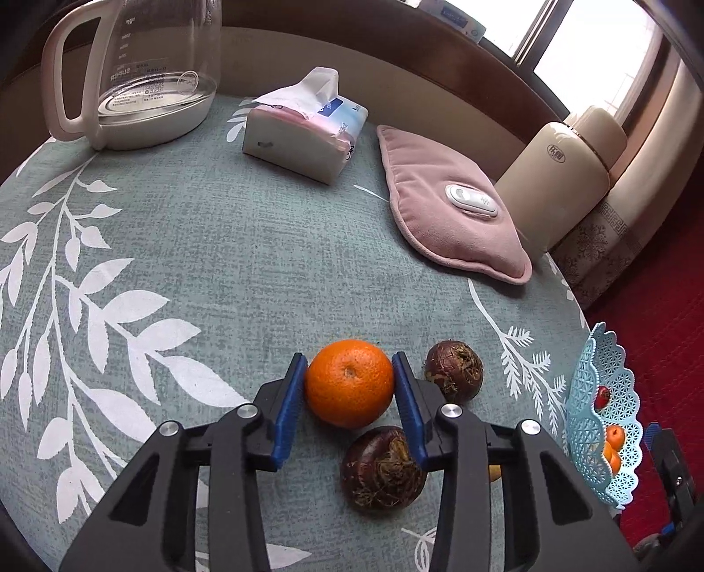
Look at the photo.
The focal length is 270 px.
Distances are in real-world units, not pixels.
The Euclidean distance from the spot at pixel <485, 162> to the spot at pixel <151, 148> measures 58.6cm.
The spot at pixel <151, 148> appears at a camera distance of 17.3cm.
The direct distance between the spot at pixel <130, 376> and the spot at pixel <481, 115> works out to 60.0cm.
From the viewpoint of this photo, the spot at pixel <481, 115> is 39.5cm away.
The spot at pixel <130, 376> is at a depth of 8.9cm.
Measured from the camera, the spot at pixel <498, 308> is 21.5cm away.
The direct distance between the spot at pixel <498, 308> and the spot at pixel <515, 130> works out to 46.4cm.
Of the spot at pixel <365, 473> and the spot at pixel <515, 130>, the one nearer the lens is the spot at pixel <365, 473>.
